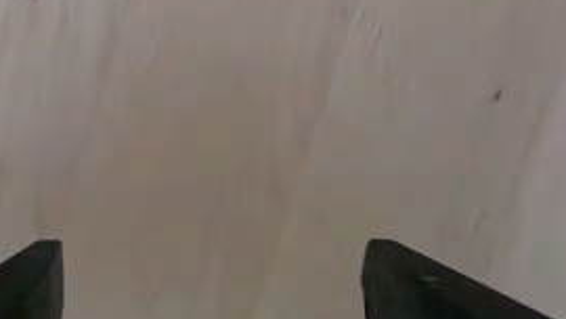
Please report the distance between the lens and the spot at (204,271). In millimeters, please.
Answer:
~149 mm
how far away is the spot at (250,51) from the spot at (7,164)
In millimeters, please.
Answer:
~57 mm
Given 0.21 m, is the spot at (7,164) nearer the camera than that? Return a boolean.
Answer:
true
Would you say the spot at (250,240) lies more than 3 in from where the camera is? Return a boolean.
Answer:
true
